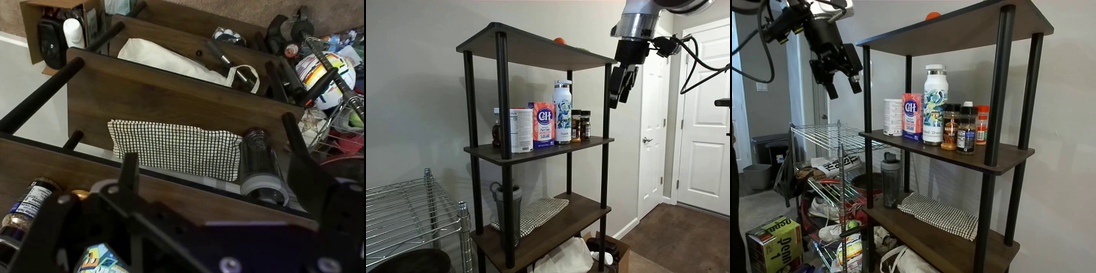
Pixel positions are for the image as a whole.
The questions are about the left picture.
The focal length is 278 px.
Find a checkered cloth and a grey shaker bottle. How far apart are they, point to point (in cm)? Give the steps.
Checkered cloth: pixel (177, 147), depth ≈ 82.2 cm
Grey shaker bottle: pixel (256, 166), depth ≈ 66.0 cm
Difference across the image ≈ 18.5 cm
Depth difference = 82.2 − 66.0 = 16.2 cm
Total distance = √(difference across the image² + depth difference²) = √(18.5² + 16.2²) = 24.6 cm
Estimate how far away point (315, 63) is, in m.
1.063
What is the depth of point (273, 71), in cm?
97.1
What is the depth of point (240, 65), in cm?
104.3
